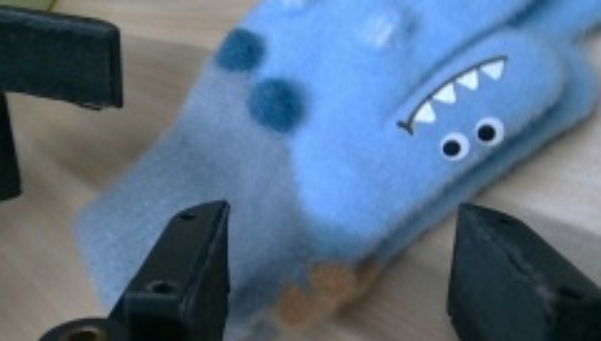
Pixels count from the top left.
1. How far is the spot at pixel <404, 264> to the blue glove at <384, 114> (cm)? Round it.
3 cm
2. Tell me if the blue glove at <384, 114> is nearer to the camera than 30 cm.
yes
3. Which of the spot at pixel <276, 31> or the spot at pixel <181, 6> is the shorter distance from the camera?
the spot at pixel <276, 31>
4. How far from the camera would you say the spot at pixel <146, 211> is (cm)? Round it.
14 cm
5. Give the depth of the spot at pixel <136, 236> relative to the camera. Give it in cm. Round it.
12 cm
6. how far is the spot at pixel <276, 31> from the spot at pixel <146, 211> in real life
Give it in cm. Round it.
6 cm
